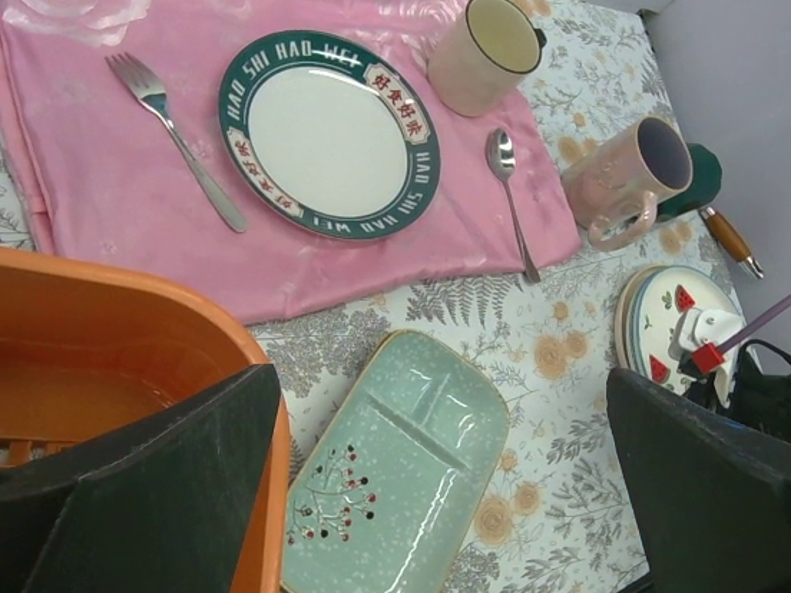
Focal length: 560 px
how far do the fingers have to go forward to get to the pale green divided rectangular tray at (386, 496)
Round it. For the fingertips to be even with the pale green divided rectangular tray at (386, 496), the arm must advance 8 cm.
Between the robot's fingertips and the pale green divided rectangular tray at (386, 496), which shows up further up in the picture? In the picture, the robot's fingertips appear further up.
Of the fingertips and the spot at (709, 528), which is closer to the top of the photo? The fingertips are nearer the top of the photo than the spot at (709, 528).
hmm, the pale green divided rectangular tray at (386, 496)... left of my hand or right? The pale green divided rectangular tray at (386, 496) is positioned to the gripper's left.
